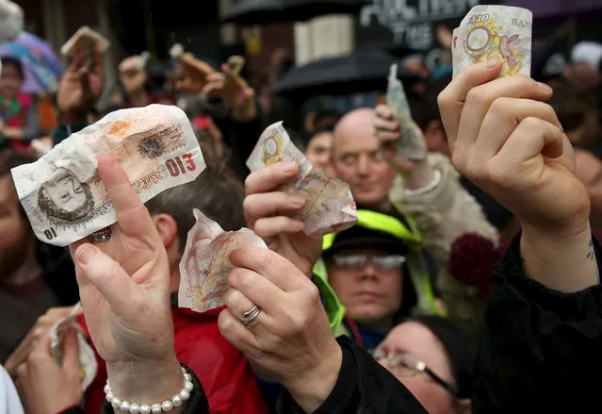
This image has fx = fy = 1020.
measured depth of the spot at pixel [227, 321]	110 cm
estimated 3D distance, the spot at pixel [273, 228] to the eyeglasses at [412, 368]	41 cm
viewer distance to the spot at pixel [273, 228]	128 cm
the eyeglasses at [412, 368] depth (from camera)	156 cm
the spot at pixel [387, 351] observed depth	161 cm
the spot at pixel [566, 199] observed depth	111 cm
